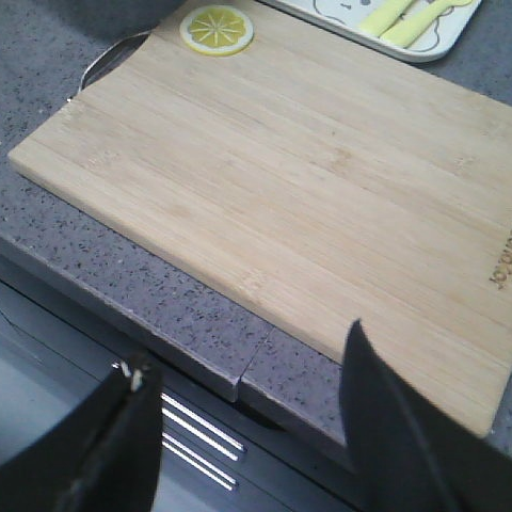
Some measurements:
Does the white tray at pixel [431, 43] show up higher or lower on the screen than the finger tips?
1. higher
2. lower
1.

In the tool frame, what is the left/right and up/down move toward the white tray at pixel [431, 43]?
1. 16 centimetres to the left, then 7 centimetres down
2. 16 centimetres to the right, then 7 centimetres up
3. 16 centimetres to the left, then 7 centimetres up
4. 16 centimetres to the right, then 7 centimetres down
2.

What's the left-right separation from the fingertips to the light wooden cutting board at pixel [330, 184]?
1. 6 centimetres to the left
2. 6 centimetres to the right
2.

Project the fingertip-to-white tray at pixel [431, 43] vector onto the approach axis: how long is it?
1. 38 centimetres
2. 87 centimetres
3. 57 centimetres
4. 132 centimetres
1.

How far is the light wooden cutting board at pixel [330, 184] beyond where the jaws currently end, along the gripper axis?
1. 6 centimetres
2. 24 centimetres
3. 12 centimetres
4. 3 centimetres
2.

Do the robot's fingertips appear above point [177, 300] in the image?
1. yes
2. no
2.

